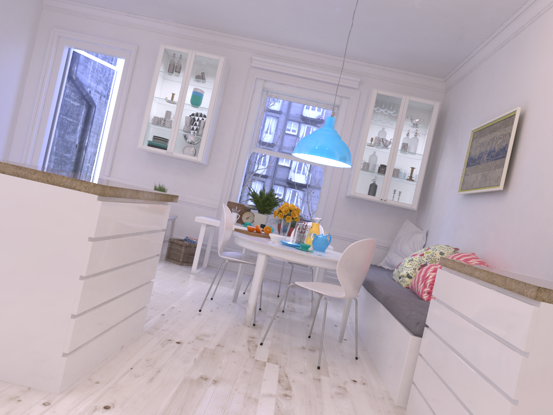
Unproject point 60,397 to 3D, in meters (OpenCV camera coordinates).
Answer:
(-0.84, 0.74, 1.86)

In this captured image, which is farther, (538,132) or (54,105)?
(54,105)

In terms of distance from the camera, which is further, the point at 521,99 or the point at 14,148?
the point at 14,148

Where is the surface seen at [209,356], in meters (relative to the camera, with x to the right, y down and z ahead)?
(-0.38, 0.84, 2.71)

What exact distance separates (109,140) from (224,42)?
6.44 feet

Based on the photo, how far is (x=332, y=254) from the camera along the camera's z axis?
3.92 meters

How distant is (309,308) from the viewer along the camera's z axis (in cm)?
476

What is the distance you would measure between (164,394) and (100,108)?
5926 millimetres

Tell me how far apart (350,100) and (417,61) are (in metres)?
0.93

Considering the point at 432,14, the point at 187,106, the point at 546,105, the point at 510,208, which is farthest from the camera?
the point at 187,106

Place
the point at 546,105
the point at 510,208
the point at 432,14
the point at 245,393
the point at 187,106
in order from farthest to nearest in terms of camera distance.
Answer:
the point at 187,106 → the point at 432,14 → the point at 510,208 → the point at 546,105 → the point at 245,393

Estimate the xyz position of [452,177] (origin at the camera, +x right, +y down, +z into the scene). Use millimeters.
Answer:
(1827, -312, 4978)

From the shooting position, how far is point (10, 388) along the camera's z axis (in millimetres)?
1849

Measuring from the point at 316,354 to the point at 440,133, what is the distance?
11.9 ft

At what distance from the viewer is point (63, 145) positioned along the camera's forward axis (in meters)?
6.71

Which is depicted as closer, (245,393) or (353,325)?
(245,393)

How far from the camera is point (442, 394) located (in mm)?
2105

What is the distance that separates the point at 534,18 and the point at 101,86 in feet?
18.7

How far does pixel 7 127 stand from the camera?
6.12m

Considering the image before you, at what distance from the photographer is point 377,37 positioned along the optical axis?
515 cm

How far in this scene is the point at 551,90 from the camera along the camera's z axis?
127 inches

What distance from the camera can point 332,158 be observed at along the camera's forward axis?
4.10 meters

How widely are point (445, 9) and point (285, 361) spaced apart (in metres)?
3.30
